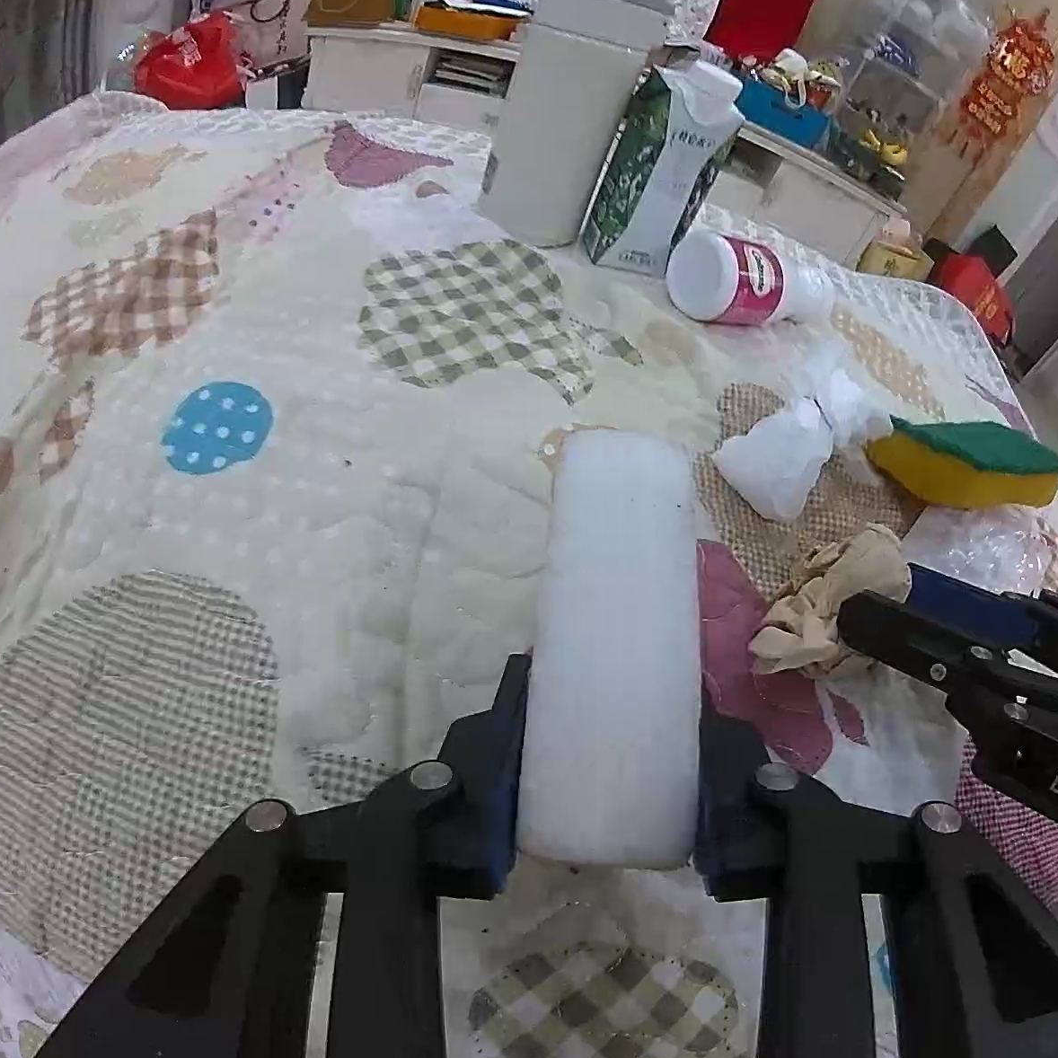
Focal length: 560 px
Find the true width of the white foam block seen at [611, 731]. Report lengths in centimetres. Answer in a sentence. To grasp the white foam block seen at [611, 731], the gripper must open about 2.9 centimetres.
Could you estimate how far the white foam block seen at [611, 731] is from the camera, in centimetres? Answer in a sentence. Measured from the camera, the white foam block seen at [611, 731] is 8.7 centimetres away.
